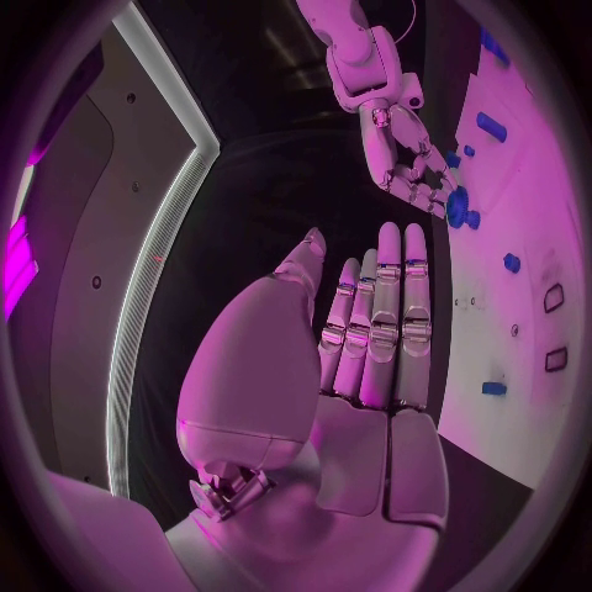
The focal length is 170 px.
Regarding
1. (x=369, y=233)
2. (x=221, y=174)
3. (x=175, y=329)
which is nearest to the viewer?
(x=369, y=233)

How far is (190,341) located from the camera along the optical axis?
0.733m

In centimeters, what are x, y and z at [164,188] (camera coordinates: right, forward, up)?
(-90.3, 81.5, 58.7)

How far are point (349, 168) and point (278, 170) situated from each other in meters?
0.388

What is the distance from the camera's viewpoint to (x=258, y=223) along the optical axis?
2.550 feet

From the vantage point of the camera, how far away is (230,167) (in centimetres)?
97.7

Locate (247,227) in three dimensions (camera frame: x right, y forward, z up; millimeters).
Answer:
(-261, 791, 281)

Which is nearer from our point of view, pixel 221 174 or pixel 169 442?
pixel 169 442

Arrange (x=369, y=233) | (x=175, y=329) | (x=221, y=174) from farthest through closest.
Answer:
(x=221, y=174)
(x=175, y=329)
(x=369, y=233)

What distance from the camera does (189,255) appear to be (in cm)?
87.0

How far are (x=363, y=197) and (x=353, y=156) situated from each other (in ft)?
0.788

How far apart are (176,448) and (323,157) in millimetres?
1463

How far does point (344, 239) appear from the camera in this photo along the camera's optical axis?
640 millimetres

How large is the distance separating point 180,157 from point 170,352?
3.441 feet

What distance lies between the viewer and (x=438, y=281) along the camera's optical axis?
0.889 ft

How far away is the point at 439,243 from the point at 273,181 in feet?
2.660

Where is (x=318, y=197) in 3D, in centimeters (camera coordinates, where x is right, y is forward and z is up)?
(8.9, 71.7, 36.6)

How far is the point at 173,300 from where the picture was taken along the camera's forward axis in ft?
2.716

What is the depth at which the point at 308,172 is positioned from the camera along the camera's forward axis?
76.9 centimetres

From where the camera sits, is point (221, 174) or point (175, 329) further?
point (221, 174)

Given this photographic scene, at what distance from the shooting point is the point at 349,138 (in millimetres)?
753

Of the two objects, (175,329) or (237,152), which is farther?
(237,152)

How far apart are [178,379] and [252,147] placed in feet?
4.080
